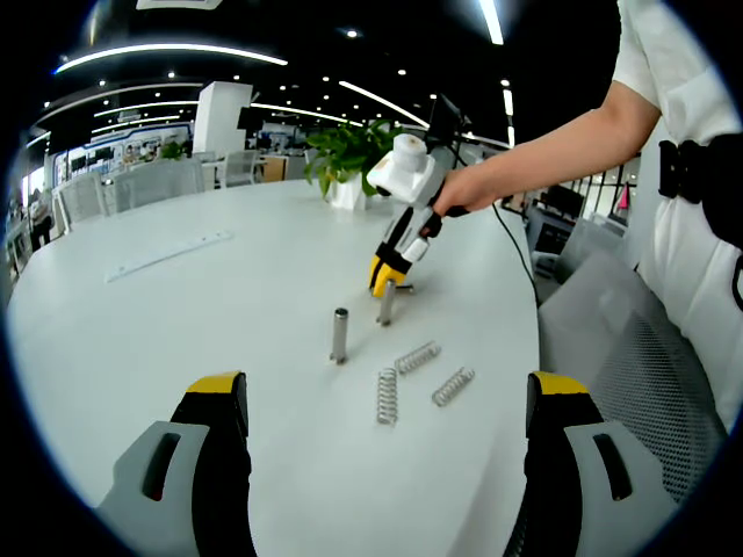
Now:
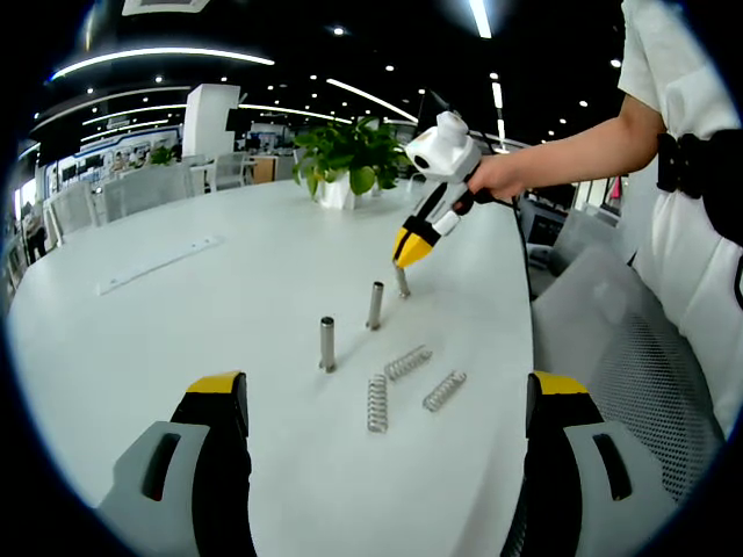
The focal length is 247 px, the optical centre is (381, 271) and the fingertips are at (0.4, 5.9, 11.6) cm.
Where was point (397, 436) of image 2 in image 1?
[405, 430]
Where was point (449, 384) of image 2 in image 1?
[458, 380]
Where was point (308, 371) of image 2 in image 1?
[317, 364]
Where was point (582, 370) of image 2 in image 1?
[586, 372]
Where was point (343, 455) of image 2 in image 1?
[350, 447]
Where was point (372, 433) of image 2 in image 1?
[381, 425]
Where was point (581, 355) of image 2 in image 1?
[585, 358]
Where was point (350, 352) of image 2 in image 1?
[360, 345]
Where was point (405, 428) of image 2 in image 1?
[413, 422]
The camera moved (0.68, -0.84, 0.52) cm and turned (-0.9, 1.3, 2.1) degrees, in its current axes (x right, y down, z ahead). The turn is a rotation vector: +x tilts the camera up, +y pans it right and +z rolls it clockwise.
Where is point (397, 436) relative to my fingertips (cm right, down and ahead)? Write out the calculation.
Same point in image 1: (405, 430)
Lens distortion: too large to triangulate
Depth ~ 16.2 cm
Right of the camera ~ 1.2 cm
Down from the camera ~ 13.0 cm
From the fingertips = (right, down, depth) - fingertips = (1.2, 13.0, 16.2) - (0.4, 5.9, 11.6) = (0.8, 7.1, 4.6) cm
Between the fingers? no
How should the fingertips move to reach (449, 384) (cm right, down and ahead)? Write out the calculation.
Same point in image 1: (458, 380)
Lens distortion: too large to triangulate
Depth ~ 21.1 cm
Right of the camera ~ 6.5 cm
Down from the camera ~ 10.8 cm
From the fingertips = (right, down, depth) - fingertips = (6.5, 10.8, 21.1) - (0.4, 5.9, 11.6) = (6.1, 4.9, 9.5) cm
Between the fingers? no
